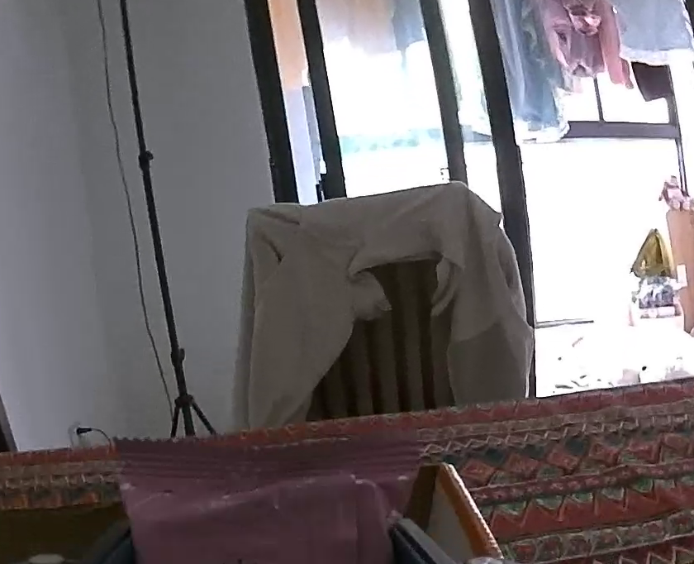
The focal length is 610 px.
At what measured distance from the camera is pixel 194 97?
183.9cm

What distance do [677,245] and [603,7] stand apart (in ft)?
5.404

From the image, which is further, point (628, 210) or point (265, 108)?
point (628, 210)

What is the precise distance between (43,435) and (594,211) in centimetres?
319.1

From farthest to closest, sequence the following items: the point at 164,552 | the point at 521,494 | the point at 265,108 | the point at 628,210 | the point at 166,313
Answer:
the point at 628,210 → the point at 265,108 → the point at 166,313 → the point at 521,494 → the point at 164,552

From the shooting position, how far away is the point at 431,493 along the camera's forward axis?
1.022 feet

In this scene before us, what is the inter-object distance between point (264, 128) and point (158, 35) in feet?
1.523

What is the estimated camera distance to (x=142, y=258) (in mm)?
1789

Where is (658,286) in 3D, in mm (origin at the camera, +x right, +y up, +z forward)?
(1963, 44, 3520)

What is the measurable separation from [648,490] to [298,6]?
1867 mm

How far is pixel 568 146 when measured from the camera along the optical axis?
134.37 inches

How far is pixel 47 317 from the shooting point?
146.6cm

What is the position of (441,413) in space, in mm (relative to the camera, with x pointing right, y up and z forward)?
(94, -125, 588)

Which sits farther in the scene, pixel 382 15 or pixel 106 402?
pixel 382 15

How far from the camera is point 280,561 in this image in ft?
0.361

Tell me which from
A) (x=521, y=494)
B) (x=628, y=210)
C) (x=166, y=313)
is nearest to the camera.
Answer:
(x=521, y=494)

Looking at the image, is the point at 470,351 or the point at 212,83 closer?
the point at 470,351

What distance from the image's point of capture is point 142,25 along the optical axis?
1.786 meters

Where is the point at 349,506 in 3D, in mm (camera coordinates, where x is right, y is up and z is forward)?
(1, -45, 118)

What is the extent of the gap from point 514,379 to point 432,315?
0.625 feet

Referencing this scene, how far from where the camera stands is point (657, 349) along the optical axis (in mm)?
3134

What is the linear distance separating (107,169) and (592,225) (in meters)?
2.759

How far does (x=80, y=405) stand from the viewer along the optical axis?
62.17 inches
